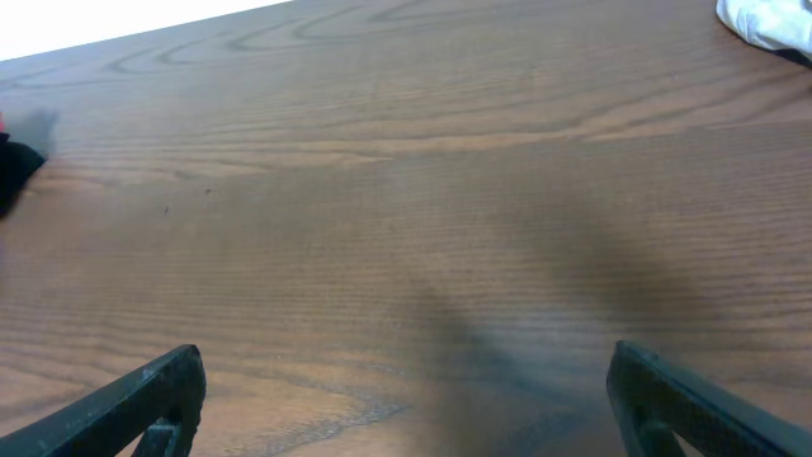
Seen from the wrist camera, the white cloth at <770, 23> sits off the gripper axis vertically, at 8.2 cm up.
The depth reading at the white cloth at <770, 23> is 28.1 cm.
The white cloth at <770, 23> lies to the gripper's right.
